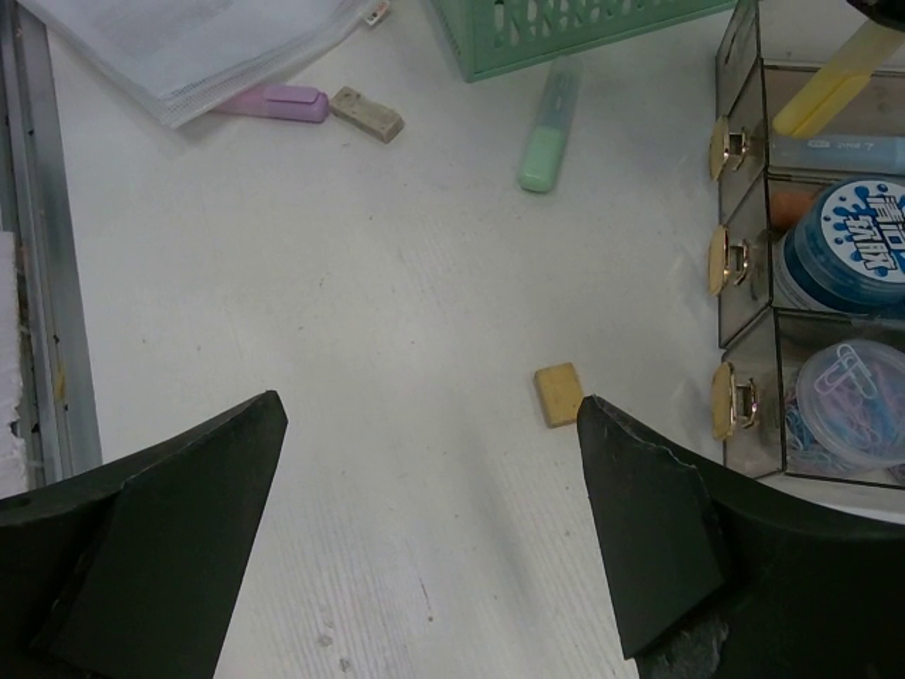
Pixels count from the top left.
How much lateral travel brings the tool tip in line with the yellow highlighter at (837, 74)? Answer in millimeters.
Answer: 193mm to the right
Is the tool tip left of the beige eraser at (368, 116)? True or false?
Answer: False
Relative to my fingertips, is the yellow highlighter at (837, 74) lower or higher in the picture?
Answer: Higher
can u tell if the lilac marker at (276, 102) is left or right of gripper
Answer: Left
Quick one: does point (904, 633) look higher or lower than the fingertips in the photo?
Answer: Lower
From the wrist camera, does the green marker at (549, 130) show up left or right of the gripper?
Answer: Right
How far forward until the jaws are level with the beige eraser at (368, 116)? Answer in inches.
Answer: 11.6in
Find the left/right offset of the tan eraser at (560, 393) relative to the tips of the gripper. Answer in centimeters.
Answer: 6.5cm to the right
